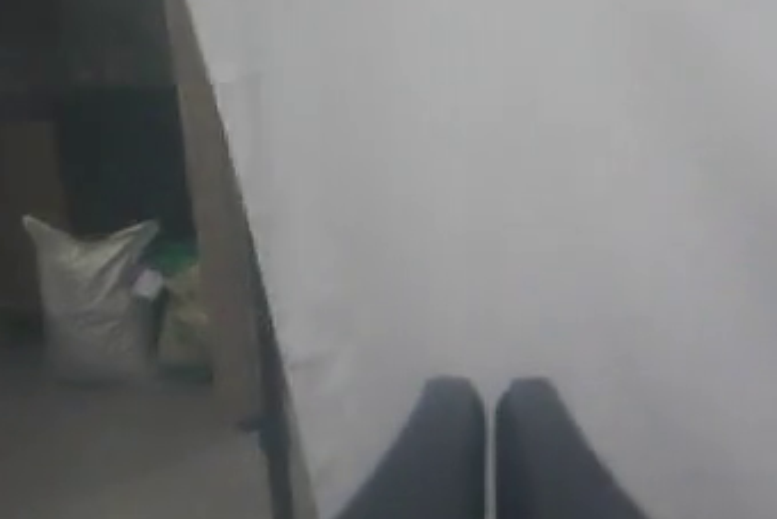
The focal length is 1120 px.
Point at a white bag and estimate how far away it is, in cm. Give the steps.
Position in the image: (99, 321)
Edges: (84, 381), (89, 241)
Apparent size = sqrt((89 - 84)**2 + (381 - 241)**2) = 140 px
True size ~ 41.1 cm
Depth = focal length * true size / apparent size = 1120 * 41.1 / 140 = 328.8 cm
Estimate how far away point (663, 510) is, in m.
1.02
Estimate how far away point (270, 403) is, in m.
1.08
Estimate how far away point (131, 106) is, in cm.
345.8
